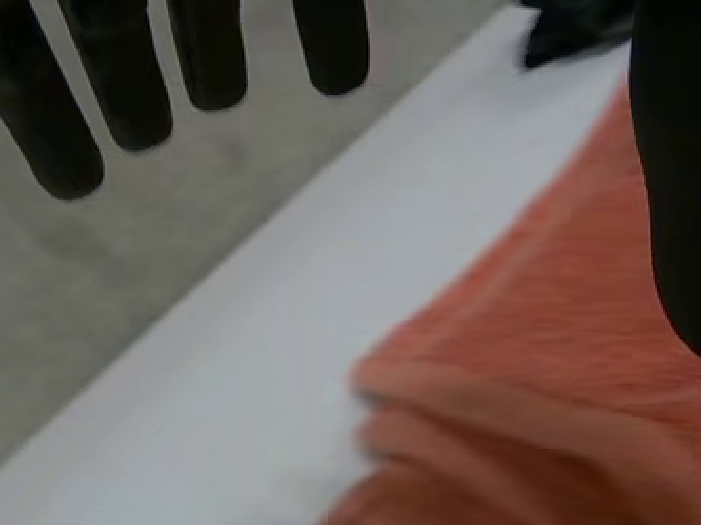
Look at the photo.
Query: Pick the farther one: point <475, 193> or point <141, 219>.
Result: point <141, 219>
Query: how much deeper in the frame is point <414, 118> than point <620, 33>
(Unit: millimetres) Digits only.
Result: 203
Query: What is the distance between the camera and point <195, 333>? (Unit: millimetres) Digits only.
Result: 559
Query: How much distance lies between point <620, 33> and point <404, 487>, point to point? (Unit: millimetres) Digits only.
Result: 388
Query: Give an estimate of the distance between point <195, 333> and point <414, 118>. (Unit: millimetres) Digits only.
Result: 301
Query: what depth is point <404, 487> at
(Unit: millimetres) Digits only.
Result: 240
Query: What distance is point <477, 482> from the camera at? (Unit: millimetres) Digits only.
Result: 224
